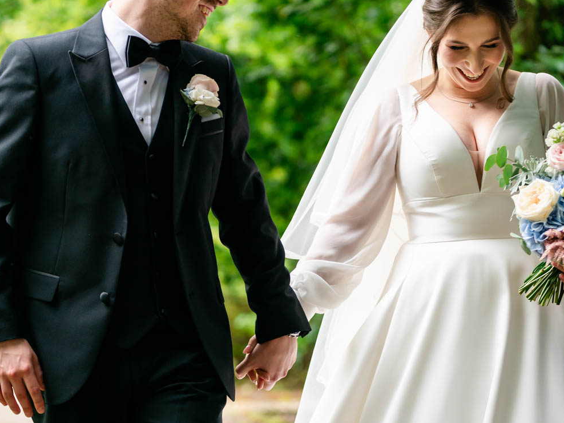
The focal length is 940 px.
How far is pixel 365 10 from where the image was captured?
627 cm

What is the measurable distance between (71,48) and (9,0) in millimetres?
4963

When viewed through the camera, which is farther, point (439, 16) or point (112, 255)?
point (439, 16)

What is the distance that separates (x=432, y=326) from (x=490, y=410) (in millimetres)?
315

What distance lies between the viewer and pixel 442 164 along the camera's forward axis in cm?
306

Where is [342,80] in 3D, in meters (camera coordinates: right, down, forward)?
(0.41, -0.87, 6.26)

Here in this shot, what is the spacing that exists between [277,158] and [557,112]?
3.33 meters

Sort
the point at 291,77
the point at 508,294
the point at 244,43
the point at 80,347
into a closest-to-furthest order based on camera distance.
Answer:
1. the point at 80,347
2. the point at 508,294
3. the point at 291,77
4. the point at 244,43

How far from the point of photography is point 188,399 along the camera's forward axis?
99.5 inches

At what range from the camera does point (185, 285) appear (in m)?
2.55

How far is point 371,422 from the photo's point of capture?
9.71 feet

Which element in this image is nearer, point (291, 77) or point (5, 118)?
point (5, 118)

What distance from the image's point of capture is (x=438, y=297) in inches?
117

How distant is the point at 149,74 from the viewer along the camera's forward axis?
2662mm

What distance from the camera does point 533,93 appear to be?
3.16 metres

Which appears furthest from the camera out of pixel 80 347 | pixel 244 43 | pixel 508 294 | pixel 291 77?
pixel 244 43

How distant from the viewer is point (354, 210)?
324 centimetres

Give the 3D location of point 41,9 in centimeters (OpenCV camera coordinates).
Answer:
(-227, -190, 889)

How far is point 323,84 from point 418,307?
11.6 ft

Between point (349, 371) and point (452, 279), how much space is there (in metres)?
0.44

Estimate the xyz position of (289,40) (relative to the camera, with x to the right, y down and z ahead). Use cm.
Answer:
(5, -118, 649)

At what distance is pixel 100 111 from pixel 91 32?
275 millimetres

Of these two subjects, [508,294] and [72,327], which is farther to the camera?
[508,294]
